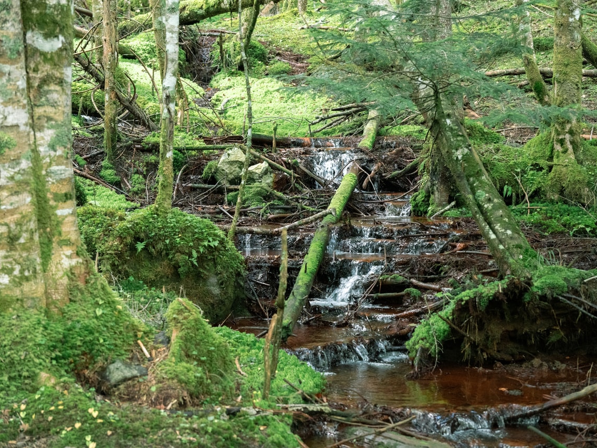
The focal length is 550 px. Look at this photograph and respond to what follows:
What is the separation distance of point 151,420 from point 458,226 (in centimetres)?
788

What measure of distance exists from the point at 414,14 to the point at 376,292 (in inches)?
154

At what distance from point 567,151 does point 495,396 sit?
21.7 ft

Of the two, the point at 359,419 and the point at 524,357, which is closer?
the point at 359,419

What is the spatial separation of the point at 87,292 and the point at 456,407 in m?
3.41

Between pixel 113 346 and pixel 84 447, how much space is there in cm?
82

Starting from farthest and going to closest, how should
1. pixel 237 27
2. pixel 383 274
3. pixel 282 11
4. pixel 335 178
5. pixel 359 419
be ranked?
pixel 282 11
pixel 237 27
pixel 335 178
pixel 383 274
pixel 359 419

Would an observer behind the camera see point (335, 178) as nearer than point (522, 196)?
No

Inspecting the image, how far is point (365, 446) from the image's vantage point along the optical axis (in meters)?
4.21

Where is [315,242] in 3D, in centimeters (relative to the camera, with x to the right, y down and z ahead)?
(25, 27, 806)

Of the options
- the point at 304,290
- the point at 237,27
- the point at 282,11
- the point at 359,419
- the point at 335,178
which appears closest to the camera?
the point at 359,419

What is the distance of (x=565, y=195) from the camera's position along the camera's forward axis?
1032 centimetres

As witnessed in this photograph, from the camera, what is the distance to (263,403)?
394 centimetres

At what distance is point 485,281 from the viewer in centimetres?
649

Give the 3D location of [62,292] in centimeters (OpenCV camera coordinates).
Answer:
(-161, 47, 375)

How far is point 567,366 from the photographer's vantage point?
6051mm

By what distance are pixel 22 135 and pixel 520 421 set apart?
4.58 metres

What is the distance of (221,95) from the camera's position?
18034mm

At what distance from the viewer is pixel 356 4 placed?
6.38 m

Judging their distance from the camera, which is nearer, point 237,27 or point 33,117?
point 33,117

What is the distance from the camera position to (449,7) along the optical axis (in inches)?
325

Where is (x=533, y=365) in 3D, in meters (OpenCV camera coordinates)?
(2.58, 1.56, 6.09)

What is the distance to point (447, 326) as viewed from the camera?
6.09 m
